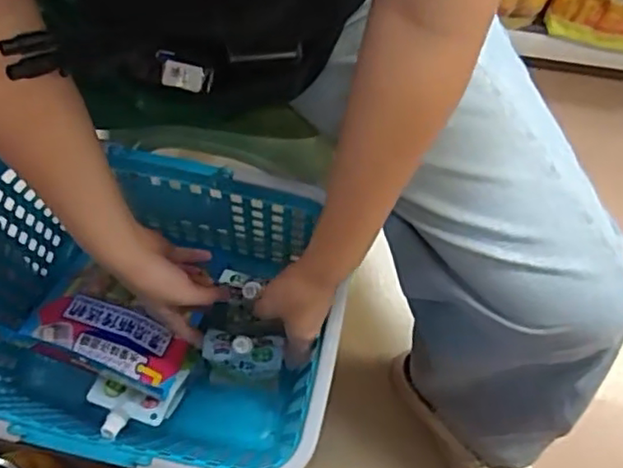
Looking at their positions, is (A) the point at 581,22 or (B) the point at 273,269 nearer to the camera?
(B) the point at 273,269

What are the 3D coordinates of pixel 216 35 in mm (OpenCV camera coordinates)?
(-67, -141, 454)

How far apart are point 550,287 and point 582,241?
1.70 inches

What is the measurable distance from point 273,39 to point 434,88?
126 mm

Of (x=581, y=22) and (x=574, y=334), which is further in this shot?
(x=581, y=22)

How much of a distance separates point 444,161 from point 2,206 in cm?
46.0

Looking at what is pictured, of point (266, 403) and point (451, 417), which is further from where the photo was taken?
point (451, 417)

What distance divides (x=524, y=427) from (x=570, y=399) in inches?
3.01

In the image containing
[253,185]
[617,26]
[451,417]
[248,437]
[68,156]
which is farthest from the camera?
[617,26]

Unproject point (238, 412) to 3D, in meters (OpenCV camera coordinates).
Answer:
(-0.085, 0.205, 0.746)

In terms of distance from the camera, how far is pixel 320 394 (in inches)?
22.27

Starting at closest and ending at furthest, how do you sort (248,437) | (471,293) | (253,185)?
(471,293), (253,185), (248,437)

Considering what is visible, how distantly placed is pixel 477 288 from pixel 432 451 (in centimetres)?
49.7

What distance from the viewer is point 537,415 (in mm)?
657

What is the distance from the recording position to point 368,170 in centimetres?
43.3

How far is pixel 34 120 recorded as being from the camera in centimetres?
42.8

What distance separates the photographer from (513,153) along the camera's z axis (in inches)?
20.21

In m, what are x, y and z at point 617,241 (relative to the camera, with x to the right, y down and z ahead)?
(0.244, 0.006, 0.526)

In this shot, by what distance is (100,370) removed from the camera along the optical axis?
64.8cm

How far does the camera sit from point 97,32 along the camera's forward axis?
484 mm

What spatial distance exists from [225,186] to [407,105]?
296 mm

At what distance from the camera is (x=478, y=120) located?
0.517m

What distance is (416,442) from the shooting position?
982 millimetres
